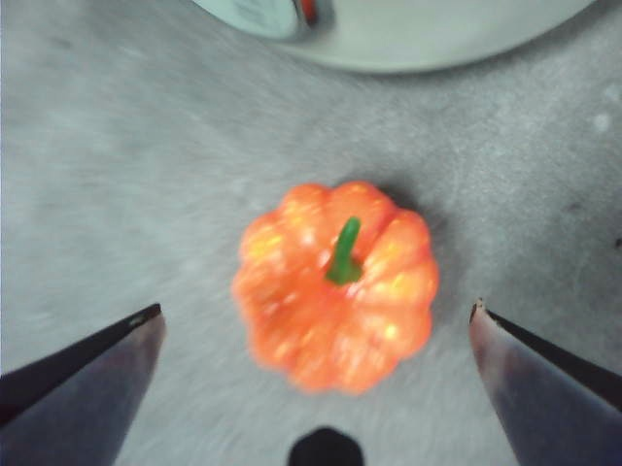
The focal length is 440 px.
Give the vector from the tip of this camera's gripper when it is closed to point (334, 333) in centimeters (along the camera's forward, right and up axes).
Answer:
(2.3, 0.6, -1.1)

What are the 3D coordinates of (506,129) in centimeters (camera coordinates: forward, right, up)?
(20.7, 8.9, 4.8)

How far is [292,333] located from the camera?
0.16 meters

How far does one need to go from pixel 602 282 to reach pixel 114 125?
0.25m

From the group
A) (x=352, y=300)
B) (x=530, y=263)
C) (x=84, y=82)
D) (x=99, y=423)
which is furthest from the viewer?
(x=84, y=82)

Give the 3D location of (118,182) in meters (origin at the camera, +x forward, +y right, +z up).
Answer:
(0.226, -0.103, 0.025)

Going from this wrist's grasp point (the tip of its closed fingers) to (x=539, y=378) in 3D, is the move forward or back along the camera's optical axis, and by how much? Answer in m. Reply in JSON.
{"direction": "back", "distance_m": 0.034}

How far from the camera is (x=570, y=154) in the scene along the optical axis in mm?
203

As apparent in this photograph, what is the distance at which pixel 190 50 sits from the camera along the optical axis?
0.23 meters

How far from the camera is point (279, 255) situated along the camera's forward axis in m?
0.17

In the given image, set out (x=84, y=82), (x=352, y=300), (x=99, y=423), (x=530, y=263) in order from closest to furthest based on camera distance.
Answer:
(x=99, y=423) → (x=352, y=300) → (x=530, y=263) → (x=84, y=82)

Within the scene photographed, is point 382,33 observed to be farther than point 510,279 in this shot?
No

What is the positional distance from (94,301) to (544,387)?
0.20 metres

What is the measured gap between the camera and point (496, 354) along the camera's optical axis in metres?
0.12

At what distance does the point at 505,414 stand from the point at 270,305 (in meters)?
0.09

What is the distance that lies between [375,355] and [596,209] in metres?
0.13

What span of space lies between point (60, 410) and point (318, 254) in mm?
97

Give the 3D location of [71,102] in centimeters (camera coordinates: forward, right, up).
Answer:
(23.5, -13.2, 6.9)

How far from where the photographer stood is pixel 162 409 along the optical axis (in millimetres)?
210

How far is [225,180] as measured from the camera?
0.22m

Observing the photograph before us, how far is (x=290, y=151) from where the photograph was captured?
218 millimetres

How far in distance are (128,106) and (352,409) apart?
189mm

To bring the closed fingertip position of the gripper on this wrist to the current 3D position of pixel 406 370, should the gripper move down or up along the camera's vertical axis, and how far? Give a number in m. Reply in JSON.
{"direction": "down", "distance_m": 0.037}

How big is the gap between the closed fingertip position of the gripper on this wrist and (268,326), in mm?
34

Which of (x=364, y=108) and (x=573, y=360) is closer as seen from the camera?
(x=573, y=360)

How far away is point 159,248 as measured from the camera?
8.65 inches
